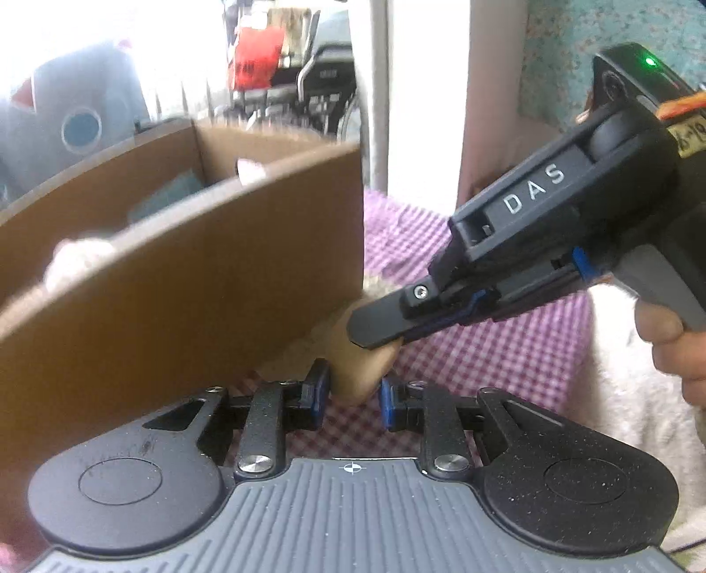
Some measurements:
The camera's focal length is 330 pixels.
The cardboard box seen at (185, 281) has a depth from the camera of 13.7 cm.
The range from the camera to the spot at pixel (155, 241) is 11.8 cm.
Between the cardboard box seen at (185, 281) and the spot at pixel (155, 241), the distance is 2.6 cm.
